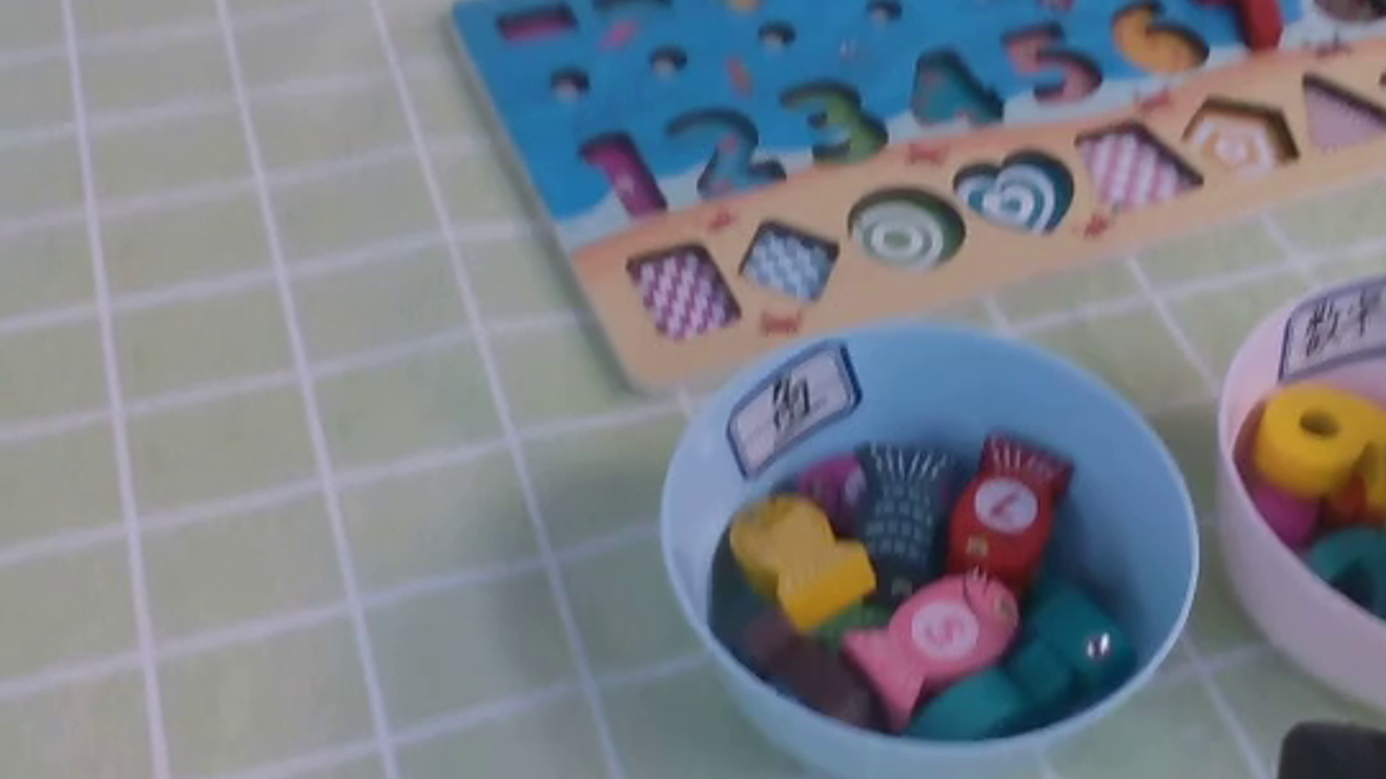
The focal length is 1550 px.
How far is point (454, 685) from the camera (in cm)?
36.9
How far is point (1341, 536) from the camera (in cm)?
39.2
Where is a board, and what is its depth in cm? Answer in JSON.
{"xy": [908, 108], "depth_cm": 49.7}
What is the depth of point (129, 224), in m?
0.457
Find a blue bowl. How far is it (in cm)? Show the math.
Position in the image: (880, 383)
Edge pixels: (815, 342), (1046, 740)
Size in pixels = sqrt((1046 - 815)^2 + (740 - 342)^2) = 460 px
Real size: about 11.0 cm
Depth = focal length * real size / size in pixels = 1550 * 11.0 / 460 = 37.1 cm
